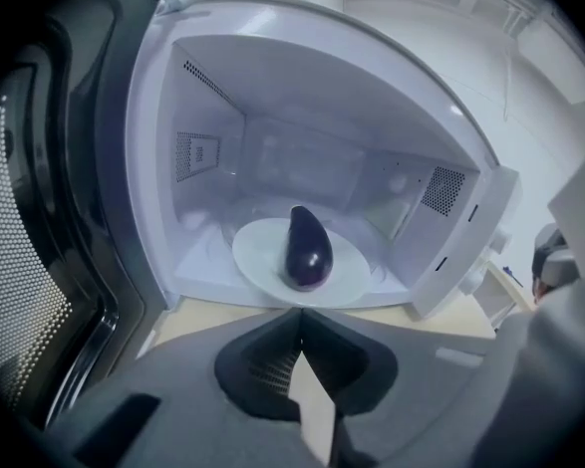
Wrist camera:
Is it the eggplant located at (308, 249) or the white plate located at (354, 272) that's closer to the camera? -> the eggplant
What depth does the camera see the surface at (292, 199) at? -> 349 mm
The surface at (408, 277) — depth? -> 172 mm
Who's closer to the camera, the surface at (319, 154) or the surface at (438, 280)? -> the surface at (438, 280)
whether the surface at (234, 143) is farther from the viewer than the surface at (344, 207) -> no
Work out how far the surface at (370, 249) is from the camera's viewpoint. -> 225 mm
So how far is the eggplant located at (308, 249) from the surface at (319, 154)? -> 264 mm
